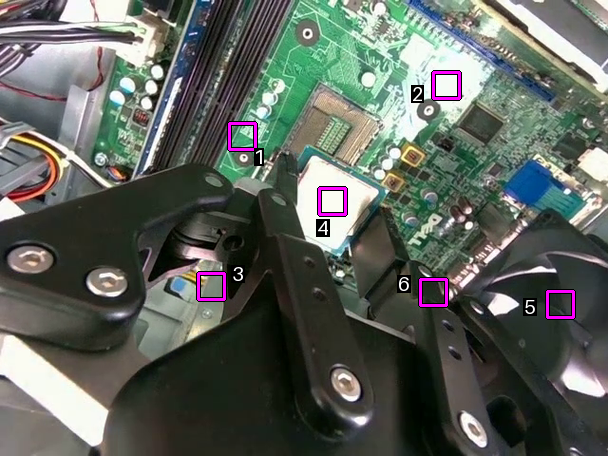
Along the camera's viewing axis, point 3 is 8 inches out.
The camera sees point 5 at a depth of 6 inches.
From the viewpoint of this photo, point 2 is 8 inches away.
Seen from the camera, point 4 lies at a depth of 6 inches.
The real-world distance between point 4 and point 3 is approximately 4 inches.
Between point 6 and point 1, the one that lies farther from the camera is point 1.
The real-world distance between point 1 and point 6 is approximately 6 inches.
